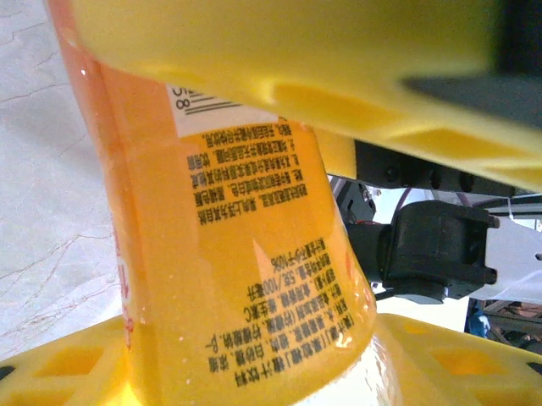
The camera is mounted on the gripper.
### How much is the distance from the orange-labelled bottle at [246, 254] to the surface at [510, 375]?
That's roughly 5.2 cm.

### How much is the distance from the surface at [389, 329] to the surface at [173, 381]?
That's roughly 5.1 cm.

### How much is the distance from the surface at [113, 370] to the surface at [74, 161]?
That's roughly 16.6 cm.

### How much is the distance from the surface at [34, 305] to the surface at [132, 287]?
That's roughly 15.8 cm.

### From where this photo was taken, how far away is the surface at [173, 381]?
Estimated at 5.6 cm.

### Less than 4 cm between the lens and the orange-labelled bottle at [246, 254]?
no

